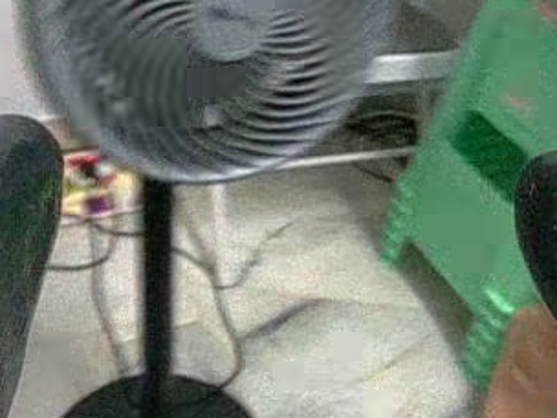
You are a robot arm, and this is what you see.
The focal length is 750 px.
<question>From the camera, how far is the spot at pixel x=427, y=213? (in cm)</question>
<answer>116 centimeters.</answer>
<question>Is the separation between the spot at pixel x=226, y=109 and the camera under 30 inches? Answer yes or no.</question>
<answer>Yes.</answer>
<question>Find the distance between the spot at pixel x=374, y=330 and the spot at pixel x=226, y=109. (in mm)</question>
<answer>712 millimeters.</answer>
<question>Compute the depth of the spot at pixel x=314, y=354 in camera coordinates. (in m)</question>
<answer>1.10 meters.</answer>
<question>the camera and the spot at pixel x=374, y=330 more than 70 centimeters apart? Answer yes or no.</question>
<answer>Yes.</answer>
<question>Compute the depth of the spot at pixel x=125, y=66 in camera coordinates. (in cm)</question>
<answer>47 centimeters.</answer>
